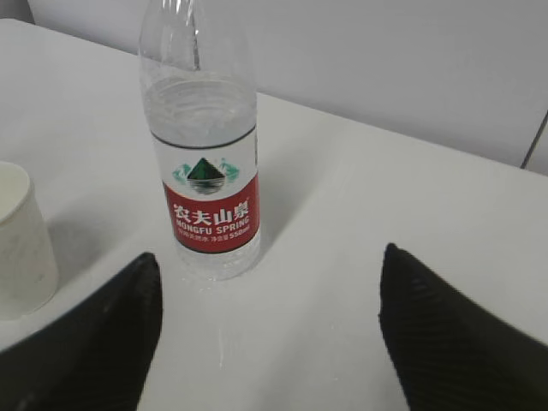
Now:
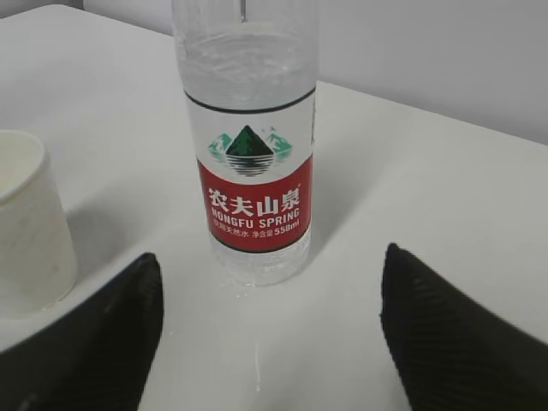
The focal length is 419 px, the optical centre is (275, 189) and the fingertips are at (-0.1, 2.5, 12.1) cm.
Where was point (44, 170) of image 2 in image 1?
[31, 194]
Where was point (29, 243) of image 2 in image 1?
[20, 257]
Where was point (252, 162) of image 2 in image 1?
[208, 184]
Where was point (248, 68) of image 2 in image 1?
[202, 112]
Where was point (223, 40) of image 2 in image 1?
[180, 91]
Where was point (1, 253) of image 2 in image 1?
out of view
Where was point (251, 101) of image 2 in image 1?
[205, 139]
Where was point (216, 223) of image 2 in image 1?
[180, 231]
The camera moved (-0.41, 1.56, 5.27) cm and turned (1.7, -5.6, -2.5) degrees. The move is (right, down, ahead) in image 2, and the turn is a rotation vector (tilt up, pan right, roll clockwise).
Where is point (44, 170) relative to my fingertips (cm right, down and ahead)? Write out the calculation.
Same point in image 1: (31, 194)
Lens distortion: small
Without the rotation = (31, 194) rotated by (-1.7, 5.6, 2.5) degrees = (83, 197)
Disparity in x = 83 - 44 = 39 px
Pixels from centre = 83 - 275 = -192 px
Depth = (focal length * move right - pixels from centre * move ahead) / disparity = (419 * (-0.41) - (-192) * 5.27) / 39 = (-171.79 - (-1011.84)) / 39 = 840.05 / 39 = 21.5 cm
Right of the camera ≈ -11.7 cm
Down from the camera ≈ -1.0 cm
From the fingertips = (right, down, depth) - fingertips = (-11.7, -1.0, 21.5) - (-0.1, 2.5, 12.1) = (-11.6, -3.5, 9.4) cm
Between the fingers? no
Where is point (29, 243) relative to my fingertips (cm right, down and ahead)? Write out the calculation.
Same point in image 1: (20, 257)
Lens distortion: small
Without the rotation = (20, 257) rotated by (-1.7, 5.6, 2.5) degrees = (69, 256)
Disparity in x = 69 - 29 = 40 px
Pixels from centre = 69 - 275 = -206 px
Depth = (focal length * move right - pixels from centre * move ahead) / disparity = (419 * (-0.41) - (-206) * 5.27) / 40 = (-171.79 - (-1085.62)) / 40 = 913.83 / 40 = 22.8 cm
Right of the camera ≈ -13.2 cm
Down from the camera ≈ 2.9 cm
From the fingertips = (right, down, depth) - fingertips = (-13.2, 2.9, 22.8) - (-0.1, 2.5, 12.1) = (-13.1, 0.4, 10.7) cm
Between the fingers? no
